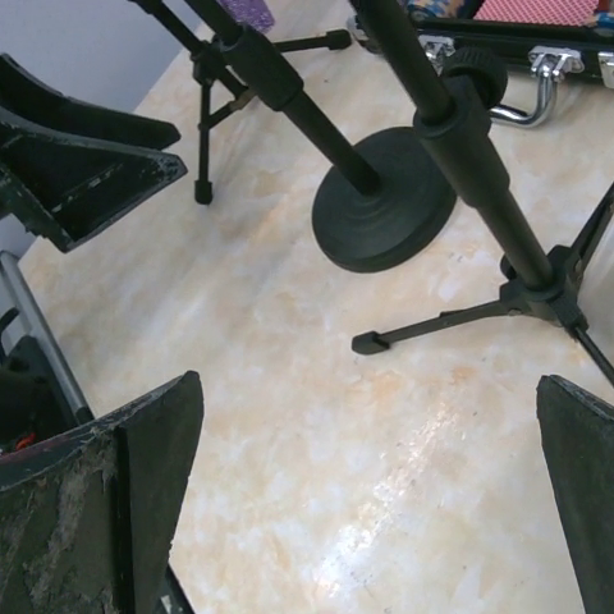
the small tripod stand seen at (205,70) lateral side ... Left.
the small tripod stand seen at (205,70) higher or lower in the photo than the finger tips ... Higher.
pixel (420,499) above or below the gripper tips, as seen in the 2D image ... Below.
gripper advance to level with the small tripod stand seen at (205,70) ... 39cm.
